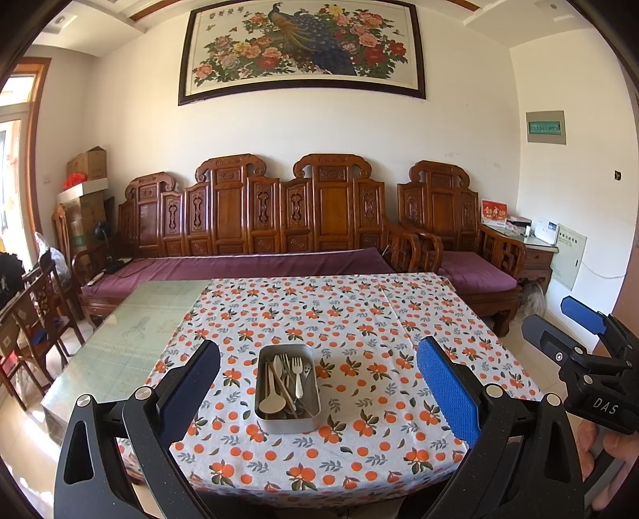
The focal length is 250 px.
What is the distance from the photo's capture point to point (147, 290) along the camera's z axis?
88.0 cm

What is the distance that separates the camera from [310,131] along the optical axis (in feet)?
4.74

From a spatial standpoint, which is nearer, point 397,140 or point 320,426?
point 320,426

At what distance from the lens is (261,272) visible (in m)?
1.31

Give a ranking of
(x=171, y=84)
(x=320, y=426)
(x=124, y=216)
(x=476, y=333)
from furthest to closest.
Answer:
(x=124, y=216), (x=171, y=84), (x=476, y=333), (x=320, y=426)

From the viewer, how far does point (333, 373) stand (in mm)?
533

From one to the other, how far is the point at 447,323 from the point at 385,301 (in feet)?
0.74

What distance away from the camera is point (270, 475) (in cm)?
30.0

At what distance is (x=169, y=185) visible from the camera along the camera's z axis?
1.48m

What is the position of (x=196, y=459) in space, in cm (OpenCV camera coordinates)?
(-22.1, 33.9, 30.4)

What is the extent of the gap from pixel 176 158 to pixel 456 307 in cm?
193.0

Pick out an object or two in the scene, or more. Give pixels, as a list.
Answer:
- glass table [120, 344]

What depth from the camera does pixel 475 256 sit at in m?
1.48

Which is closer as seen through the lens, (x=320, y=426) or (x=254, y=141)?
(x=320, y=426)

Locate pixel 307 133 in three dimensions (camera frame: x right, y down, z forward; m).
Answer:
(-0.077, -0.921, 1.449)

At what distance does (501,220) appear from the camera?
156.0cm

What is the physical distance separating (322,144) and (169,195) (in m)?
1.16

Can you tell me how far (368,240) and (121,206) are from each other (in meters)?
1.99
